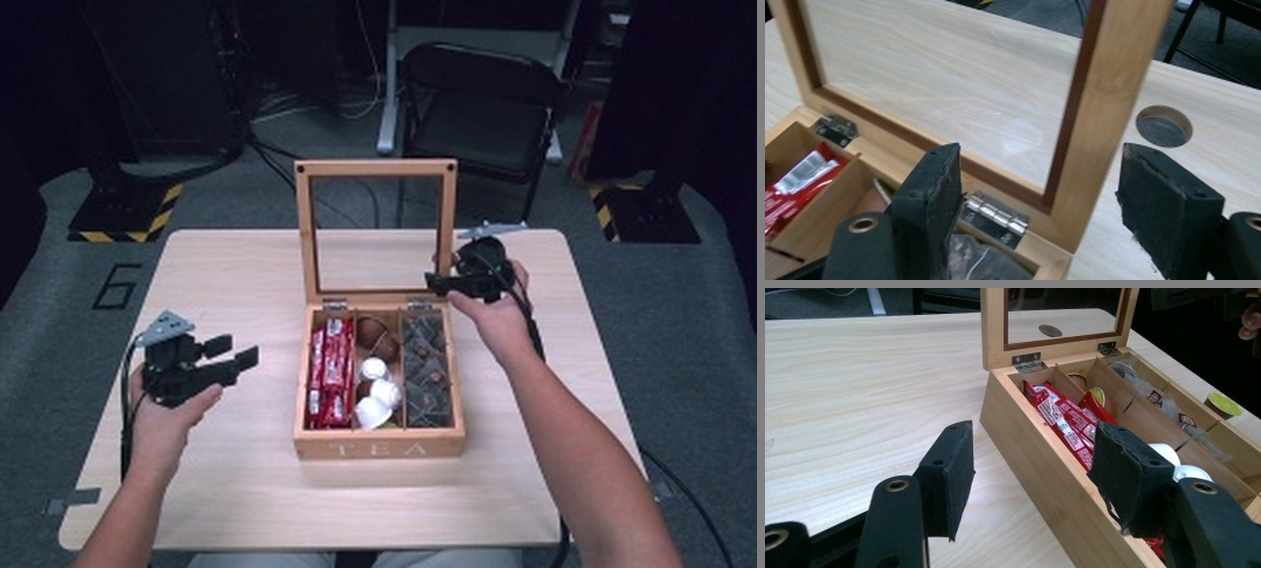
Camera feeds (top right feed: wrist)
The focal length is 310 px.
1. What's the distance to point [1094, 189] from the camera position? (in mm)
About 133 mm from the camera.
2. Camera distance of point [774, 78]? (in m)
Estimated at 0.378 m.
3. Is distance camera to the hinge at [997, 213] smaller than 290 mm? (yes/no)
yes
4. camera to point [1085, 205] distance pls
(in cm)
It's roughly 13.9 cm from the lens.
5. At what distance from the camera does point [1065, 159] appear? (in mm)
The depth is 134 mm.
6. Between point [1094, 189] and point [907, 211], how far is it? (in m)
approx 0.087 m
